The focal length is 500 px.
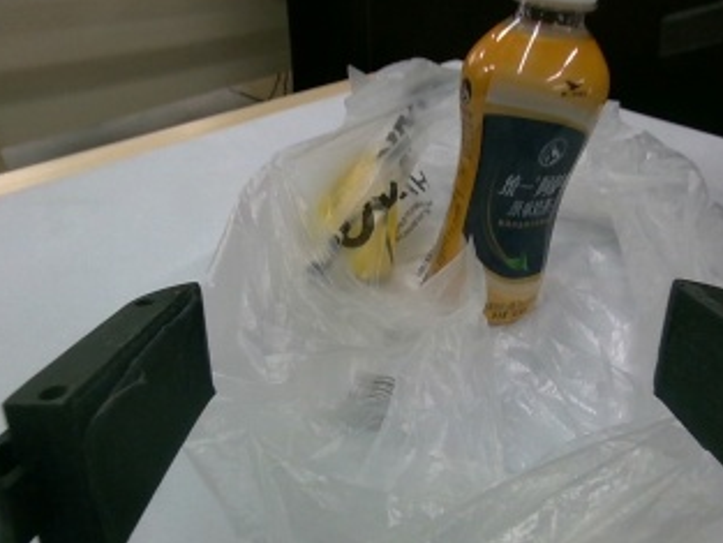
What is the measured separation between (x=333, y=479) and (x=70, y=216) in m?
0.25

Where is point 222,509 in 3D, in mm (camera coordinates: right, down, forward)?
(-52, 89, 188)

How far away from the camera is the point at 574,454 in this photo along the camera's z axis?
0.21 meters

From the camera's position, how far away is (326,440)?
8.36 inches

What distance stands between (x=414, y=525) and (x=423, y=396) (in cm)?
5.7

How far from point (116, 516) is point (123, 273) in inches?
9.92

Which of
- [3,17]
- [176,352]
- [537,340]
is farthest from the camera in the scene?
[3,17]

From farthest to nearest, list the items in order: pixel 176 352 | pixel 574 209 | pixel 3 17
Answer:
1. pixel 3 17
2. pixel 574 209
3. pixel 176 352

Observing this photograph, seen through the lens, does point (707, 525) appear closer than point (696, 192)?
Yes

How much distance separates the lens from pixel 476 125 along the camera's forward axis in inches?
8.26

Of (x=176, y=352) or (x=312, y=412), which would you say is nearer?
(x=176, y=352)

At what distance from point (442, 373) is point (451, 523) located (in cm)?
6.9

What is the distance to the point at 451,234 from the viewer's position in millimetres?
252

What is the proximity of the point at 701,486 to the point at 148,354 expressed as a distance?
0.23 metres

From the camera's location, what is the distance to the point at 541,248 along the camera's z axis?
24.5 centimetres

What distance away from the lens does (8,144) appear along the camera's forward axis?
4.484 ft

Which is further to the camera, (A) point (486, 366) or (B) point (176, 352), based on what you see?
(A) point (486, 366)

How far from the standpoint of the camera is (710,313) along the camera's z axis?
78 millimetres

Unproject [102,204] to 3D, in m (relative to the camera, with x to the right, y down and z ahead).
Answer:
(-0.175, -0.045, 0.344)

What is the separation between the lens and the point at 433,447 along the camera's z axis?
0.21 m

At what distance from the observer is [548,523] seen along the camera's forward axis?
0.604ft

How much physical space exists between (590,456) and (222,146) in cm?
35.0

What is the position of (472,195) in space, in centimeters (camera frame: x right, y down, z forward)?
(5.2, -3.5, 23.0)
